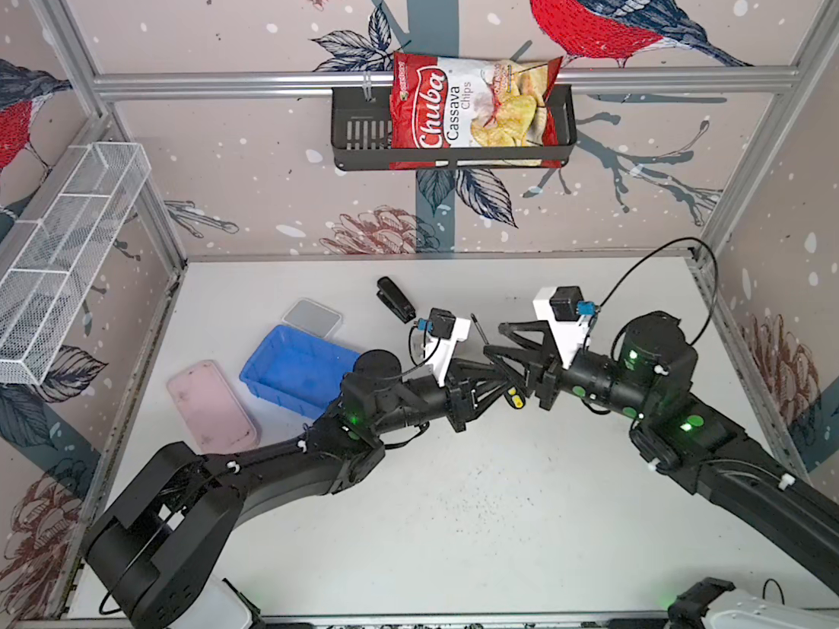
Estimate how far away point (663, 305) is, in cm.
117.1
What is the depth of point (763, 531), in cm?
50.9
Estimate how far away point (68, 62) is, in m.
0.892
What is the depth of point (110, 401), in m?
1.038
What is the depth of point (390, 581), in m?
0.816
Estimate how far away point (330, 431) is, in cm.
65.7
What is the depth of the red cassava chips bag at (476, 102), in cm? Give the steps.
Physical size ≈ 13.4 cm
Edges: (475, 146), (477, 57)
Apparent size = √((477 - 475)² + (146 - 57)²) = 89 px
Focal length ≈ 550 px
Distance = focal length · physical size / apparent size = 550 · 13.4 / 89 = 82.8 cm
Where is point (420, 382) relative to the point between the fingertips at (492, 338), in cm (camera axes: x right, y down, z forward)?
-9.3, 5.5, -0.3
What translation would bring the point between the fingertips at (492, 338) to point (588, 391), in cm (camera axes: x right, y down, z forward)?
9.9, 5.5, -7.7
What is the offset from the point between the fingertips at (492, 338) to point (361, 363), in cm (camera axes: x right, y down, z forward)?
-16.2, 2.4, -6.7
